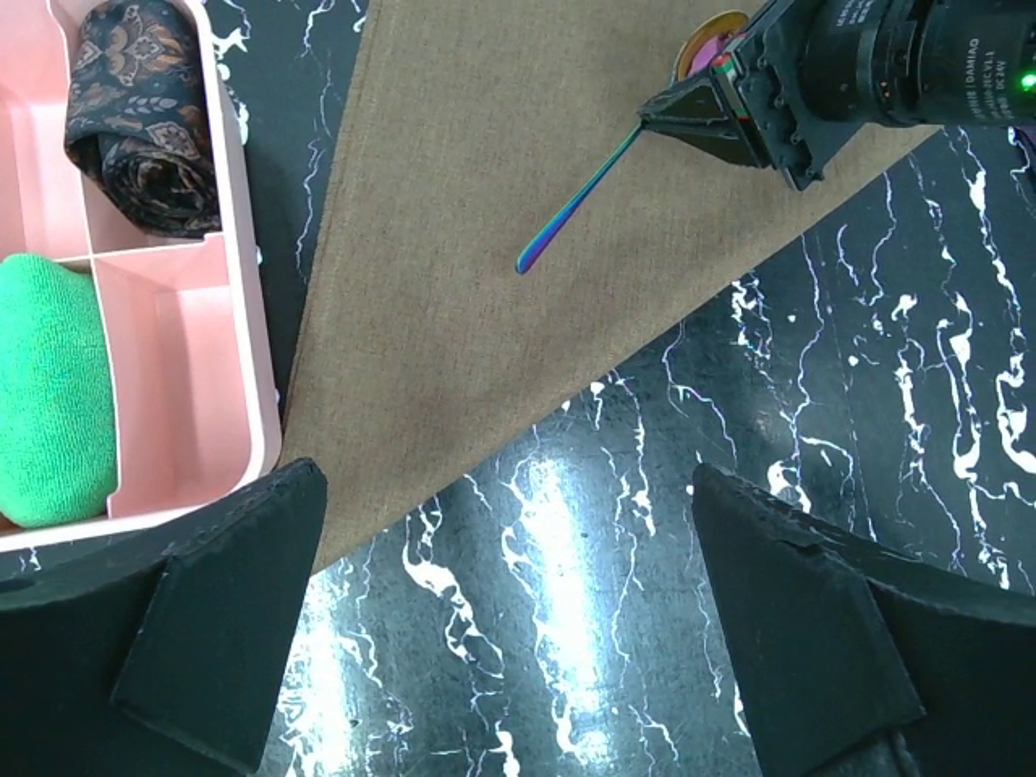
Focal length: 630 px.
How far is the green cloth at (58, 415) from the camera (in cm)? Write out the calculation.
True size ≈ 10.7 cm
Edges: (58, 266), (58, 523)
Size in the image = 523 - 266 = 257 px
Distance from the camera = focal length * true size / size in the image = 630 * 10.7 / 257 = 26.2 cm
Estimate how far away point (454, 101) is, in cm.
36.9
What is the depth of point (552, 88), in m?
0.379
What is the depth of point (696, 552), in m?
0.371
